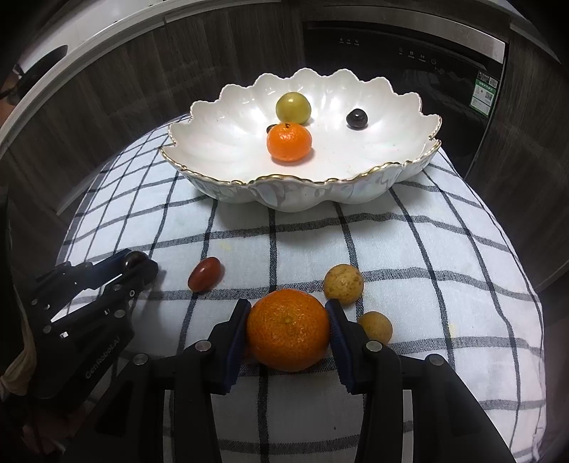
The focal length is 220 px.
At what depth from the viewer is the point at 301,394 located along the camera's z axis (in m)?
0.110

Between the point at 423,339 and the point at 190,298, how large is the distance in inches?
6.78

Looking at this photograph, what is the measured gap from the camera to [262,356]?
94 mm

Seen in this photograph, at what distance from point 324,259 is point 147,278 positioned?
0.474 ft

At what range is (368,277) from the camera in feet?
0.489

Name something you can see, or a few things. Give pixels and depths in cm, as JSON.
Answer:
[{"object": "red grape", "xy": [205, 274], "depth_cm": 15.2}, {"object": "green-yellow plum", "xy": [293, 107], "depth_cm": 24.2}, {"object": "loose mandarin", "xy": [287, 329], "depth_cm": 9.3}, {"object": "scalloped white bowl", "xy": [355, 194], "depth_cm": 13.9}, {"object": "dark berry", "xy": [357, 118], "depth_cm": 23.7}]

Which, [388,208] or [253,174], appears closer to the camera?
[388,208]

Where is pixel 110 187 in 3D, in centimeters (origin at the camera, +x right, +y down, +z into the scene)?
(-29.4, -9.7, 26.7)

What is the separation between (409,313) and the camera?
128 mm

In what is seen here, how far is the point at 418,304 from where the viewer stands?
0.130m

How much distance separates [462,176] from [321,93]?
0.369 metres

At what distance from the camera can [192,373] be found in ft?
0.195

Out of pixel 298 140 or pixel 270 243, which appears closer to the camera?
pixel 270 243

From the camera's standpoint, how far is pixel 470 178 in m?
0.345

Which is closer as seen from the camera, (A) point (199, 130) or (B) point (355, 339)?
(B) point (355, 339)

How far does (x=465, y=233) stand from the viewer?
149 millimetres

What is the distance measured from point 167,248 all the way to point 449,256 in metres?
0.251

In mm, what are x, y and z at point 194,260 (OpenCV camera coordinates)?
(-79, 13, 176)
